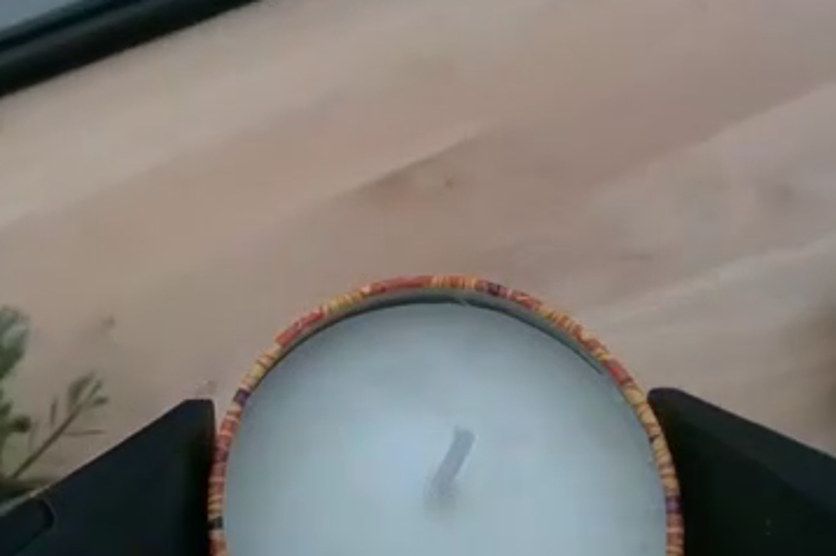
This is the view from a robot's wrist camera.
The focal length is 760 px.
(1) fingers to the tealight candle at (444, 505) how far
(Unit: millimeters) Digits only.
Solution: 17
